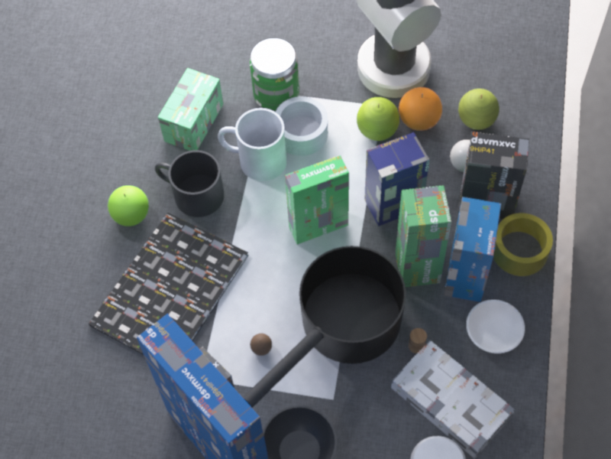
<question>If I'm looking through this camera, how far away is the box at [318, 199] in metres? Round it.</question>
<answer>1.7</answer>
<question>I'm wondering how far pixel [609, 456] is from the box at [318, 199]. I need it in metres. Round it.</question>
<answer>0.7</answer>
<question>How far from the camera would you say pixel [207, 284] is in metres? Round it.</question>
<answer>1.8</answer>
